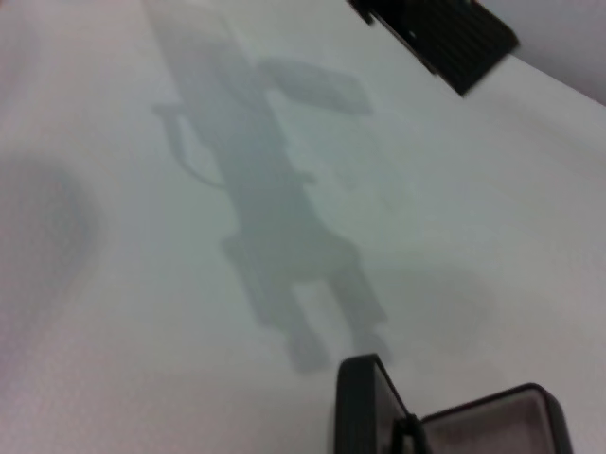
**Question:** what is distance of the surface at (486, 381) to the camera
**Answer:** approximately 37.0 centimetres

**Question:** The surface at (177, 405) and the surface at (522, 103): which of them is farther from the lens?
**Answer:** the surface at (522, 103)

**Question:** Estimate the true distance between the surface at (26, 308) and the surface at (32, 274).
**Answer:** approximately 2.1 centimetres

